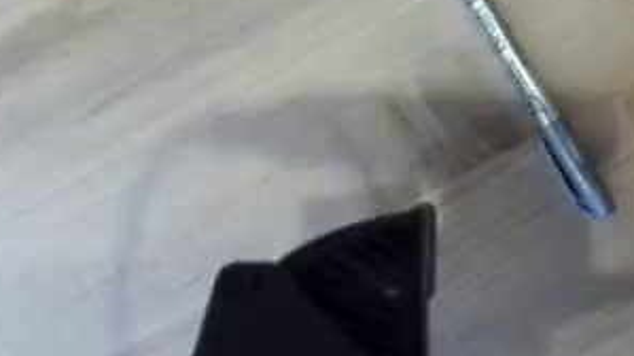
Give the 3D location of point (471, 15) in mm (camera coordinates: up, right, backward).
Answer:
(68, 65, -320)

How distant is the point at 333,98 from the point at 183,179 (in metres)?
0.07

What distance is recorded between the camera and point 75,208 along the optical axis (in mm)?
332

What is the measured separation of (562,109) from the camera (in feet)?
1.03

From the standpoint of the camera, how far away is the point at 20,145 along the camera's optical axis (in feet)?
1.10

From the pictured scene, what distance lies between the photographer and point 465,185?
316 mm

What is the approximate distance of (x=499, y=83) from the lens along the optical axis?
1.041ft

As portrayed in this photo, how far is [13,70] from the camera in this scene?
33.7 centimetres

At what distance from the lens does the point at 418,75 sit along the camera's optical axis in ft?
1.05

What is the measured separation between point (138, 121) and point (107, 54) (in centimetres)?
3.1

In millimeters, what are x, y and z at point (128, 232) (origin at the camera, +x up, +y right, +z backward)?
(-22, -75, -329)

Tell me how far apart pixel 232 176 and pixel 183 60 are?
5.2 cm

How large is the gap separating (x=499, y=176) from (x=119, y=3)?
0.564ft

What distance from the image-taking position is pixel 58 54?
336 mm

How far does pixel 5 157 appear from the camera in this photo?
1.101 feet

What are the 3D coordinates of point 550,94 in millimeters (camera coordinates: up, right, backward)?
(35, 98, -315)

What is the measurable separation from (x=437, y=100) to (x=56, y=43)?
0.516 feet

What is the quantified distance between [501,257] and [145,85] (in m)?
0.16
